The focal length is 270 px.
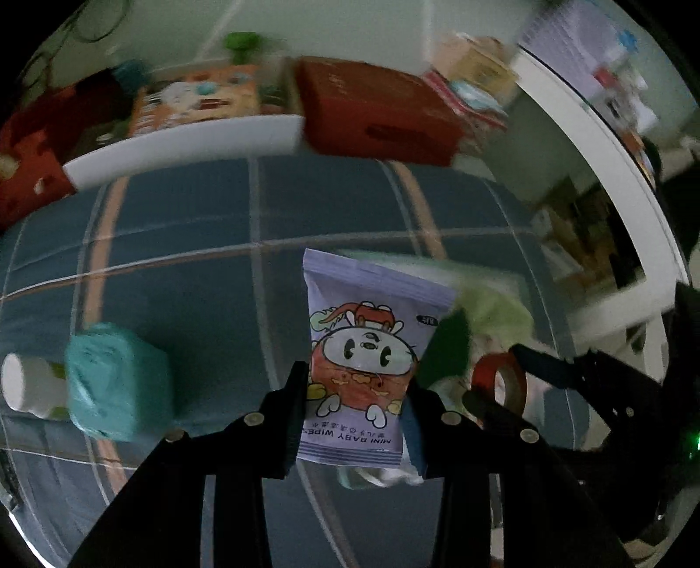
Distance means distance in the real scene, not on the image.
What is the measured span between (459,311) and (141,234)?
36.6 cm

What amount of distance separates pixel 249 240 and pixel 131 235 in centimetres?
15.4

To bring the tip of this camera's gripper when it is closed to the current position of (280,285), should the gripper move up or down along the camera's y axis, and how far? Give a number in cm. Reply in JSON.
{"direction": "up", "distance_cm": 5.0}

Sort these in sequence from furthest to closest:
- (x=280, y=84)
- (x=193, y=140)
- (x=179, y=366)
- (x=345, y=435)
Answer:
(x=280, y=84) → (x=193, y=140) → (x=179, y=366) → (x=345, y=435)

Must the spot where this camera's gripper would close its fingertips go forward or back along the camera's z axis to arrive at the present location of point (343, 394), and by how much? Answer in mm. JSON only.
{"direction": "back", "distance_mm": 29}

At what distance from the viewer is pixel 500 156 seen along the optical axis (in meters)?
0.899

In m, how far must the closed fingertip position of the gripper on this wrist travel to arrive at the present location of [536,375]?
0.139

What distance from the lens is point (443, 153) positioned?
0.518 m

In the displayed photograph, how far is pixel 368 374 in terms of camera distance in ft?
0.336

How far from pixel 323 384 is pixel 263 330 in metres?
0.168

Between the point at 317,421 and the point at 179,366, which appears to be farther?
the point at 179,366

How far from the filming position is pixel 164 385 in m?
0.179

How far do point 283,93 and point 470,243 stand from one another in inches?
18.45

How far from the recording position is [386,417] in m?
0.101

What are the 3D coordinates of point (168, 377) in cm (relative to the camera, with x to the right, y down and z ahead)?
(-16.1, 6.9, 19.5)

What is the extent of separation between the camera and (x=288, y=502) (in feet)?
0.659

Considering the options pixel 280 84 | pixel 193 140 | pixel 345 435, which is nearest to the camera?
pixel 345 435

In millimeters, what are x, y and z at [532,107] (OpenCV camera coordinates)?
(694, -729, 630)

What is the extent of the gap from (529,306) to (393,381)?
0.386 metres

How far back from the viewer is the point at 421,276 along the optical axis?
0.320 m

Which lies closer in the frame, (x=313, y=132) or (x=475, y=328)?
(x=475, y=328)

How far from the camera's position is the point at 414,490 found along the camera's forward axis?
0.236 m

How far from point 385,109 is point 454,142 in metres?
0.199

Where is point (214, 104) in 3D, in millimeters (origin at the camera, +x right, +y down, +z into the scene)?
(-218, -321, 312)

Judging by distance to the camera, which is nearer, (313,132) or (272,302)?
(272,302)

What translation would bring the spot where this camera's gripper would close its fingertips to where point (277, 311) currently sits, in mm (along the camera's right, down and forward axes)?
(-70, -24, 133)

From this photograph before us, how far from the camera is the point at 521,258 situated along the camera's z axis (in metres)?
0.406
